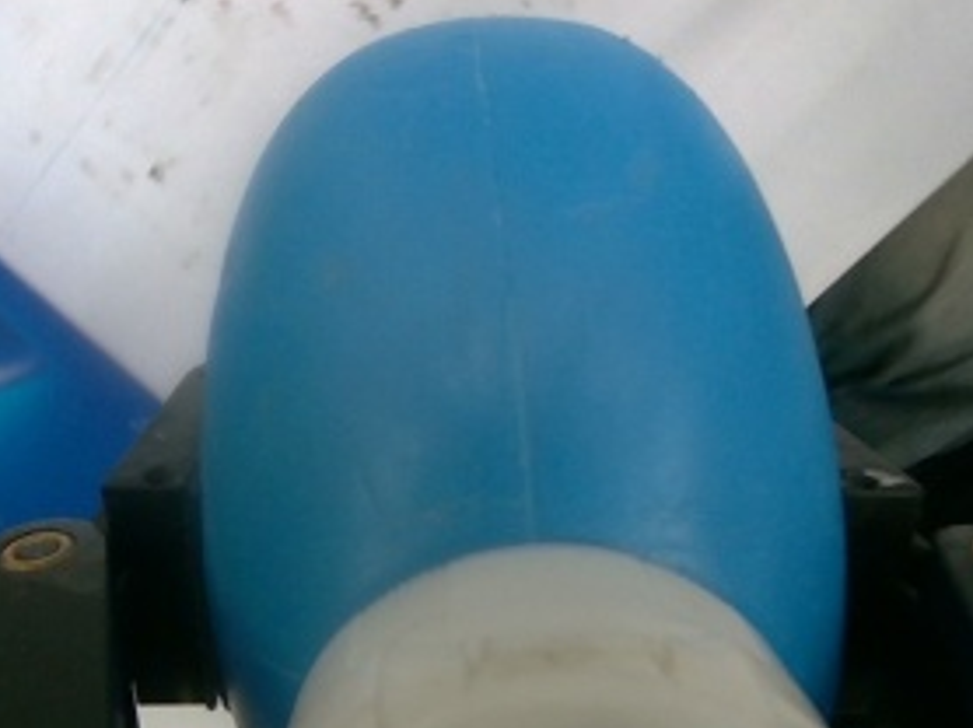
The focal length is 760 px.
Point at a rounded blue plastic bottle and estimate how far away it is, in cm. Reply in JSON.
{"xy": [516, 358], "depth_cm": 6.8}
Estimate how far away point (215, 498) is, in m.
0.076
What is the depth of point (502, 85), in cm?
8.0
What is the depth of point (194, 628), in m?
0.080
